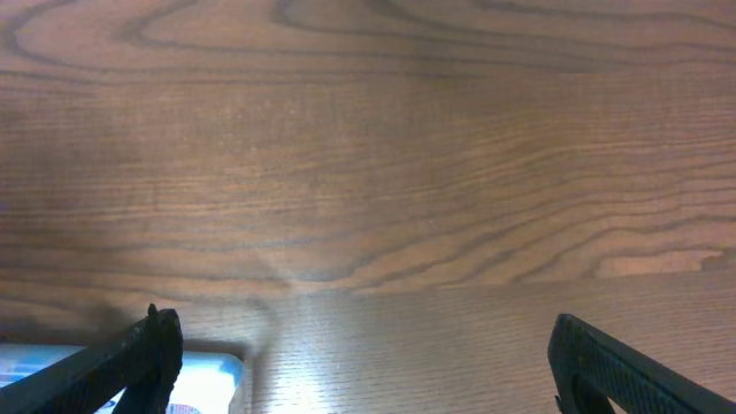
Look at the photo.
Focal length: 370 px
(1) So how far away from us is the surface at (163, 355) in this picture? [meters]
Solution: 0.088 meters
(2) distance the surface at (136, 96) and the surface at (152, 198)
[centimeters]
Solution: 9.3 centimeters
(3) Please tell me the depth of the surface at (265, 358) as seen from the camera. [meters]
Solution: 0.324 meters
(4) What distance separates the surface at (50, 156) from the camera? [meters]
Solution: 0.326 meters
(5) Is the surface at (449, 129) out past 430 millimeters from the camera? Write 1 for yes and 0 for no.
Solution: 0
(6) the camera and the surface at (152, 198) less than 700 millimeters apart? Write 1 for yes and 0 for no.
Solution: 1
